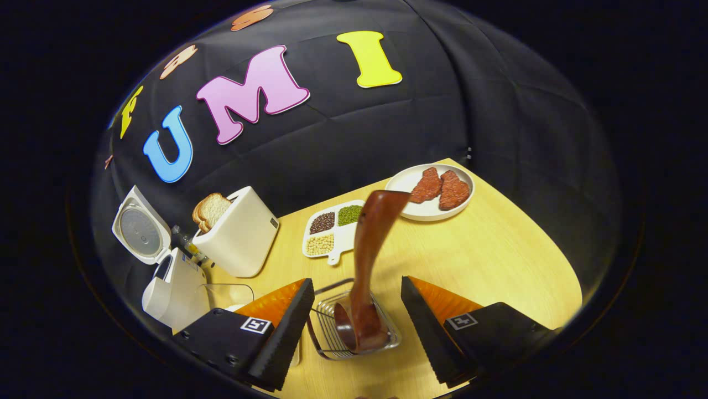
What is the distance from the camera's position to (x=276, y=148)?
19.88 inches

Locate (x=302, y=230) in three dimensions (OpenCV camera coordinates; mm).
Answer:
(-136, 78, 435)

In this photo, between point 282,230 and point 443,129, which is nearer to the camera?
point 282,230

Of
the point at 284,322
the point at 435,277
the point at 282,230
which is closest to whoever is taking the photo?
the point at 284,322

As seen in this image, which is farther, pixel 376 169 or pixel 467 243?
pixel 376 169

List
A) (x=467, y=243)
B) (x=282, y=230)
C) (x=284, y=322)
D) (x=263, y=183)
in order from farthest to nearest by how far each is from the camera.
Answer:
(x=263, y=183)
(x=282, y=230)
(x=467, y=243)
(x=284, y=322)

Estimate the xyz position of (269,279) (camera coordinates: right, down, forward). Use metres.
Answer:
(-0.190, 0.189, 0.322)

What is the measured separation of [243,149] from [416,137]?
0.609 m

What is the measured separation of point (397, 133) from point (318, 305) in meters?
0.598

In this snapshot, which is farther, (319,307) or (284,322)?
(319,307)

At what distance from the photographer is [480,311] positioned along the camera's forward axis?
0.061 metres

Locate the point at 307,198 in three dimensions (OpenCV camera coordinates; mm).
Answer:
(-178, -22, 631)

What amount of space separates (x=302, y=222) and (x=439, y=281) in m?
0.379

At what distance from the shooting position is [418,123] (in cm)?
54.5

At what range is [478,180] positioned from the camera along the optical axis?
342mm

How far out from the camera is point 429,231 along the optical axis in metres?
0.287

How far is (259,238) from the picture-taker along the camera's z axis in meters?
0.386

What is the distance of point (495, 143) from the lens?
499 millimetres

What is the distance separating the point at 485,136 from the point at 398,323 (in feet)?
2.536

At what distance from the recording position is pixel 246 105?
0.396 meters

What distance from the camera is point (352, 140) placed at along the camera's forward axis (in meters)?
0.543

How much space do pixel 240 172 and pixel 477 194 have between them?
27.74 inches

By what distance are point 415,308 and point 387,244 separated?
20.3cm
